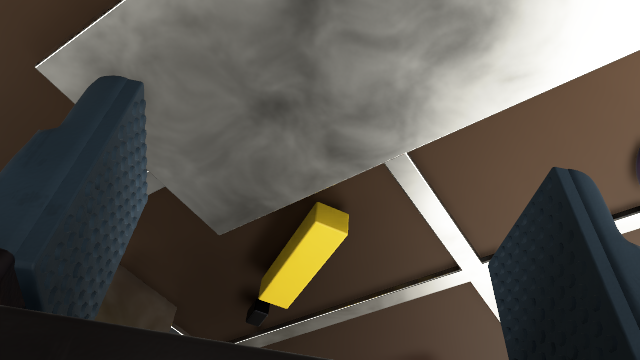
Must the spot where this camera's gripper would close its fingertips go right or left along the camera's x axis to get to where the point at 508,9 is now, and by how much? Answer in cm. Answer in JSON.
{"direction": "right", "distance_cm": 12.1}

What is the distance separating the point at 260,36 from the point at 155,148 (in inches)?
5.70

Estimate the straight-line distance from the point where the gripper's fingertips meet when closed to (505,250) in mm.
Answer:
48

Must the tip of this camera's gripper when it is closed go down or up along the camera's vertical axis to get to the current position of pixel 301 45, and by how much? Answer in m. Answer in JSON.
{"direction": "up", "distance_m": 0.097}

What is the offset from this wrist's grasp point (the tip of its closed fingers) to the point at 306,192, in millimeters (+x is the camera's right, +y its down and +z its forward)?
(-17, 10, 340)

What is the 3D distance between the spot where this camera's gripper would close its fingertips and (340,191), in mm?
367

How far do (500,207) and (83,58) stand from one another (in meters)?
0.383

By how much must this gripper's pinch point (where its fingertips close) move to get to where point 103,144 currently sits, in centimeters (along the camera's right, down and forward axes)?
(-4.4, -0.8, -3.4)

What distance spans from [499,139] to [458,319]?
26.7 cm

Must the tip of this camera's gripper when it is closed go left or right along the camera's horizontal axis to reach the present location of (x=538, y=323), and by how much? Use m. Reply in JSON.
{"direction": "right", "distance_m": 0.044}

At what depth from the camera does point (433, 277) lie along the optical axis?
56.5 cm

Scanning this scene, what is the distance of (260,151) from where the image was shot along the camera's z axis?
444 millimetres

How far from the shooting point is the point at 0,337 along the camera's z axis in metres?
0.060

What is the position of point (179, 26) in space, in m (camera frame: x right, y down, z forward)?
(-0.100, -0.109, 0.373)

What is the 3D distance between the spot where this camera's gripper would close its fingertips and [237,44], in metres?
0.274

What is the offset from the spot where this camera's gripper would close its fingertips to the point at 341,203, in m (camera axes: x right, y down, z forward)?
(0.016, 0.022, 0.377)

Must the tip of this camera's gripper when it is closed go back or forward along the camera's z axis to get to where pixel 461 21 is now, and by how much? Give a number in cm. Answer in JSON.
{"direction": "forward", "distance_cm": 22.6}

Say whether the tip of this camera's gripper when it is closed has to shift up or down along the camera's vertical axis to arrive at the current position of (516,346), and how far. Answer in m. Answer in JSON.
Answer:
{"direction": "down", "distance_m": 0.038}

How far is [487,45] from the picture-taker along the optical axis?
0.367m

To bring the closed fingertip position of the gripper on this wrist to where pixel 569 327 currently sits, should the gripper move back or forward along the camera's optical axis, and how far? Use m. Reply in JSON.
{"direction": "back", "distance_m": 0.028}
